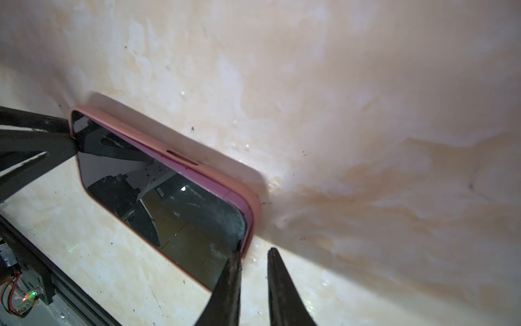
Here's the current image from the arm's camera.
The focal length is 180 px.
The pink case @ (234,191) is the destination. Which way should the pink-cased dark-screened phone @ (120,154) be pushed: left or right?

Right.

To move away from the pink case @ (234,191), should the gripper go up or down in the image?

Down.

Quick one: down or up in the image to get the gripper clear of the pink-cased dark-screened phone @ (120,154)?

Down.

